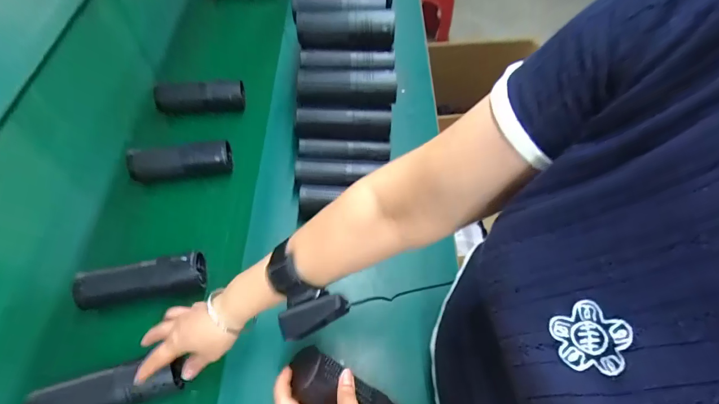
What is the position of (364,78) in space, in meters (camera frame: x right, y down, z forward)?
(0.009, -0.205, 0.606)

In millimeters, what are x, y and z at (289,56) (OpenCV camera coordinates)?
(-140, -289, 729)

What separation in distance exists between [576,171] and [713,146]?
0.058 meters

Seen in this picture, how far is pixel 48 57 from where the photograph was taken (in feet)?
3.971

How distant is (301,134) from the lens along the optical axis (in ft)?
2.119

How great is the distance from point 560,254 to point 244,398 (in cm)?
56.4

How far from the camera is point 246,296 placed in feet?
1.285

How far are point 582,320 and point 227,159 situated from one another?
595 millimetres

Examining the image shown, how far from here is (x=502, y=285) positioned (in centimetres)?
23.0

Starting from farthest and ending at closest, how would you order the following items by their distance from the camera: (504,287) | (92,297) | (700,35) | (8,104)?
(8,104) → (92,297) → (504,287) → (700,35)

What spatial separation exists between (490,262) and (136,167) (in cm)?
61.0

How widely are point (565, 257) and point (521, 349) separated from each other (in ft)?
0.197

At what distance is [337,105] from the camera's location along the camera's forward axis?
61.5 centimetres

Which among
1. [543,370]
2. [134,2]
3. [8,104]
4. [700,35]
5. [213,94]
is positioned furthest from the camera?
[8,104]

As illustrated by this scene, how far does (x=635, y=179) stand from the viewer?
178 millimetres

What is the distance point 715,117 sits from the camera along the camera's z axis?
15.9 centimetres

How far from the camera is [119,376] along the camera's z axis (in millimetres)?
455

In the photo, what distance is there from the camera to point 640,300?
6.70 inches

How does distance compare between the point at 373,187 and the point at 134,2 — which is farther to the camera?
the point at 134,2

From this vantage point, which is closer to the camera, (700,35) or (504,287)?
(700,35)

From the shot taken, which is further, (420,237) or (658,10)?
(420,237)

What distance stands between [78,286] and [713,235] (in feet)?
2.162

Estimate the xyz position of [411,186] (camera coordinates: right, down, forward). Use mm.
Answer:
(45, -13, 314)
